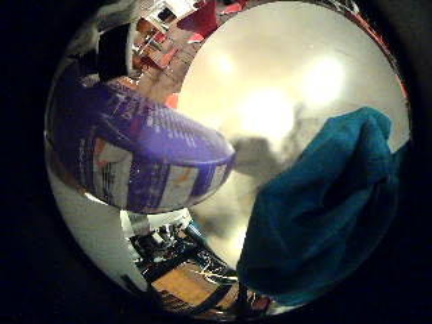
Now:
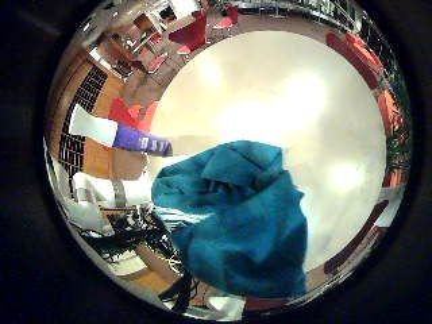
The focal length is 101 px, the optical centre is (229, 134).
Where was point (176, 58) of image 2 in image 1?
[187, 49]
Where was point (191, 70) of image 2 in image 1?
[226, 34]
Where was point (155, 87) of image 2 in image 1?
[170, 82]
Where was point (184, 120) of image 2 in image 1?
[241, 87]
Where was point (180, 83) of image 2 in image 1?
[214, 47]
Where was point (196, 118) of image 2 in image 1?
[265, 80]
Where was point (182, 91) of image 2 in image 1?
[223, 53]
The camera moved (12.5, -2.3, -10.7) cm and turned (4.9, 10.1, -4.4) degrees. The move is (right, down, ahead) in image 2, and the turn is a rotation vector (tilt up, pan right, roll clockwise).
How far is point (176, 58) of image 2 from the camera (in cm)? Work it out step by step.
In image 1: (187, 49)
Lens distortion: too large to triangulate
Depth ≈ 180.3 cm
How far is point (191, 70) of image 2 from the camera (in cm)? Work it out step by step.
In image 1: (226, 34)
Lens distortion: too large to triangulate
Depth ≈ 34.0 cm
